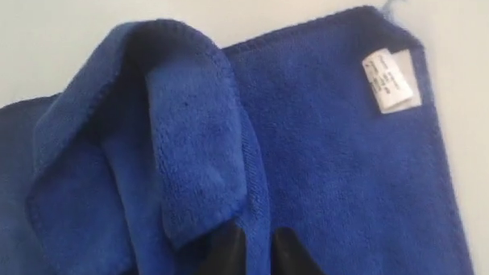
If this photo were flipped top to bottom, which half would the part of the towel at <338, 177> appear in, right or left?
a. right
b. left
a.
If I nudge the small white care label at <388, 81> horizontally to increase its separation from the gripper, does it move left or right?
a. left
b. right
b.
